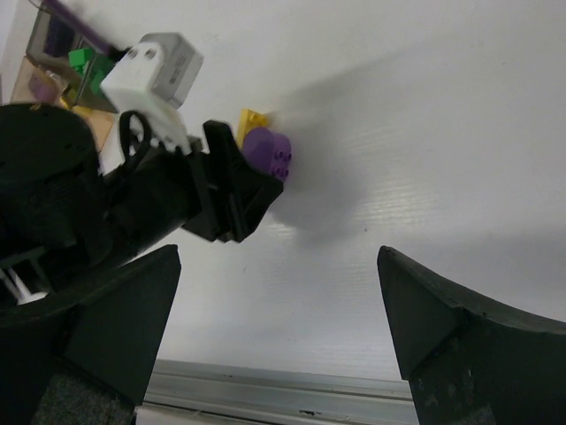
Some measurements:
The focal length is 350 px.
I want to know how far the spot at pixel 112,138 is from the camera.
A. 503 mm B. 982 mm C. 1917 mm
A

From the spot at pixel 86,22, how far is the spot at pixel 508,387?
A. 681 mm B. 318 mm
A

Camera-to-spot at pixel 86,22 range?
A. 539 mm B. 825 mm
A

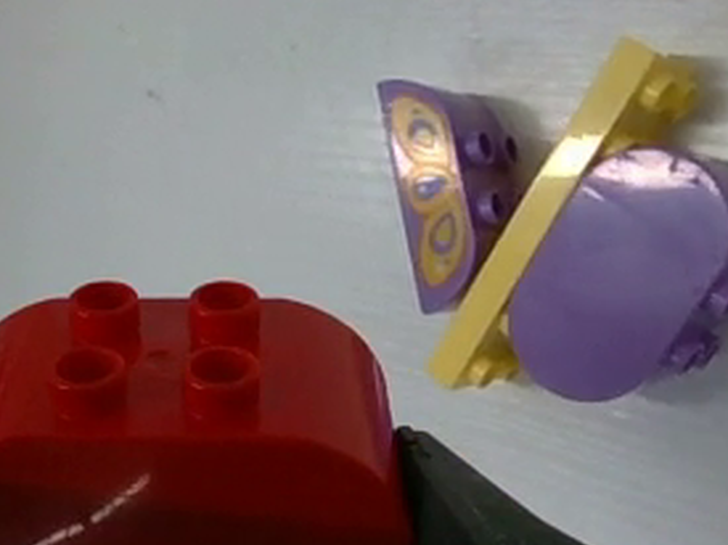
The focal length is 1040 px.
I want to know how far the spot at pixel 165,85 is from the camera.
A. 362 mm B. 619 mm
A

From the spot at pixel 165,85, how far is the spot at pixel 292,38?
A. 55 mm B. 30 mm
A

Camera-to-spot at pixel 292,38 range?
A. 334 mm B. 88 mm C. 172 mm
A

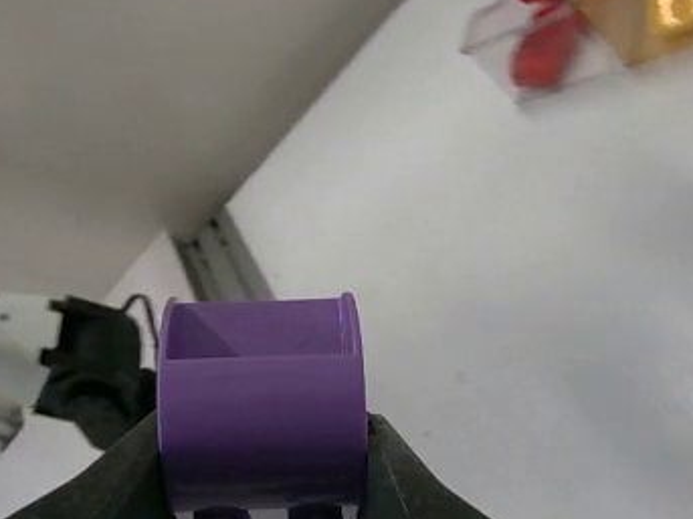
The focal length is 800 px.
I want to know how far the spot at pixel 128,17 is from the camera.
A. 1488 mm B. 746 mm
B

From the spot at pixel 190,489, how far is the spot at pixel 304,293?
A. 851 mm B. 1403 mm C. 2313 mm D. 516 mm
D

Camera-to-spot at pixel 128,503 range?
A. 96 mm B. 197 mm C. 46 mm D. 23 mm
A

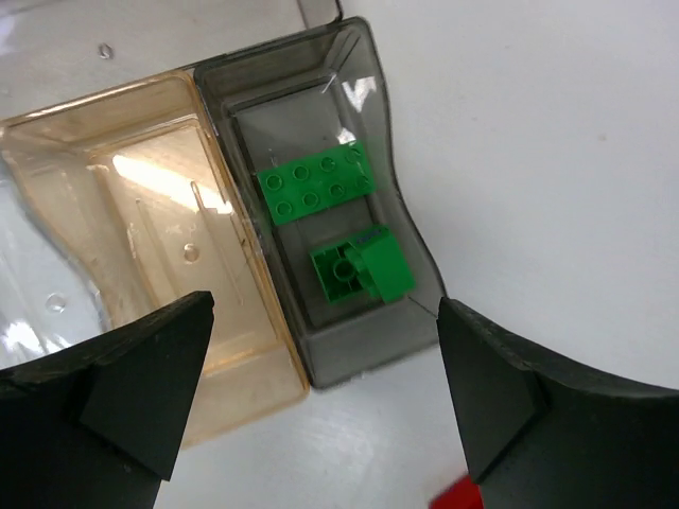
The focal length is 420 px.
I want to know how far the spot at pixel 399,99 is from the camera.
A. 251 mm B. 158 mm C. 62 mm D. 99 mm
A

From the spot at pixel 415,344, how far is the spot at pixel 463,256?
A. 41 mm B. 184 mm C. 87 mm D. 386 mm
C

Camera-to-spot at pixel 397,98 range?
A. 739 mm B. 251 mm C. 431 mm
B

